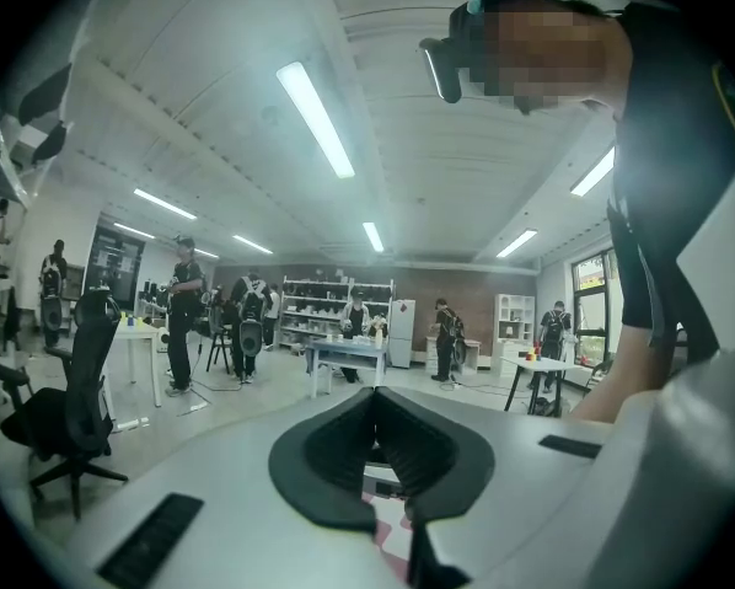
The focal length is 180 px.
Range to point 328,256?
4.90 meters
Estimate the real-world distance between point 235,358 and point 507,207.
4.57 meters
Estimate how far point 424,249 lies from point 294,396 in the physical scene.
4.11 meters
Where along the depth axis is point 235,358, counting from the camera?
2.20 meters
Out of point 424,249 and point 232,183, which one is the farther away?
point 424,249
